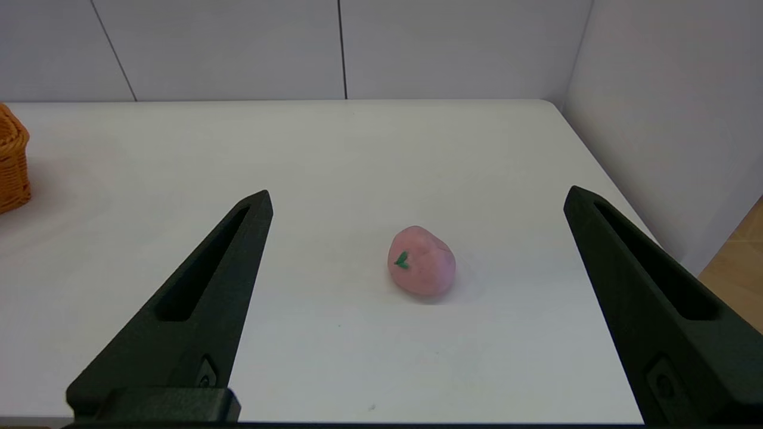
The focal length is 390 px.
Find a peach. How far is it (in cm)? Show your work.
Location: (421, 260)
Opposite edges: (391, 245), (452, 284)
Size in pixels = sqrt((452 - 391)**2 + (284 - 245)**2) = 72 px
True size ~ 6.5 cm
Depth = focal length * true size / size in pixels = 390 * 6.5 / 72 = 35.2 cm
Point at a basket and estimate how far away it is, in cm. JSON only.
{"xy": [14, 158], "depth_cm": 44.7}
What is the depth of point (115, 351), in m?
0.069
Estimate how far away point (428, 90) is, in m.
0.698
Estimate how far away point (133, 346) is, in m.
0.070
